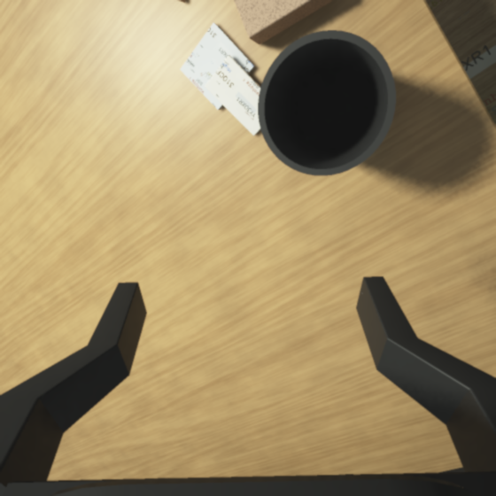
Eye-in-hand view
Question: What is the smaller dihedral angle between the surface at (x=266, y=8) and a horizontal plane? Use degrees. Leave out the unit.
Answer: 0

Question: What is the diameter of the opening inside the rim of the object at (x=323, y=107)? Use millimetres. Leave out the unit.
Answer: 84

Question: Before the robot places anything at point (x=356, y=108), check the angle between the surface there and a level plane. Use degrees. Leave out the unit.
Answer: 0

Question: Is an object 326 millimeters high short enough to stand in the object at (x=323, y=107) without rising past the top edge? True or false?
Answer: false

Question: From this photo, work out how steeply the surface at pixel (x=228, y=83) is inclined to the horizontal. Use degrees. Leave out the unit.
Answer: 9

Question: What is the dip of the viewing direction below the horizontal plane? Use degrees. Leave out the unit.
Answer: 64

